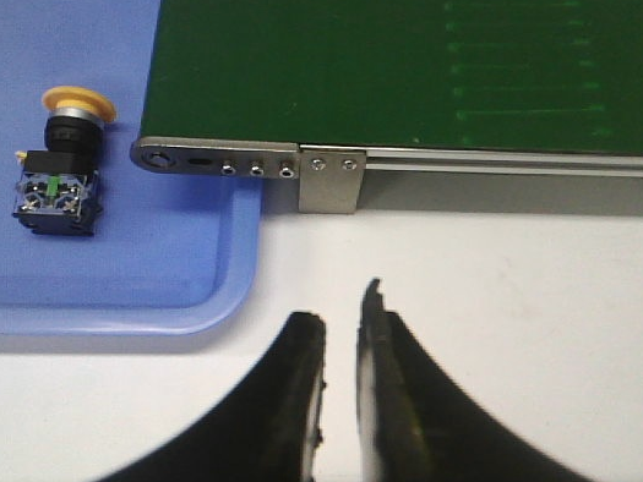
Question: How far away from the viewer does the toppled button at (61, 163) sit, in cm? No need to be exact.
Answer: 33 centimeters.

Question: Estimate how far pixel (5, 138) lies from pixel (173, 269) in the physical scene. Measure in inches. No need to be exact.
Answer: 5 inches.

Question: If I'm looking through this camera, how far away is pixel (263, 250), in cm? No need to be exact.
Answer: 35 centimeters.

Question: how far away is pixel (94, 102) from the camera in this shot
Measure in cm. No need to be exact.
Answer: 34 centimeters.

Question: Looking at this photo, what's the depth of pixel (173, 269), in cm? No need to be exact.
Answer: 34 centimeters.

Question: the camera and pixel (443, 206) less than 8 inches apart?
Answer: No.

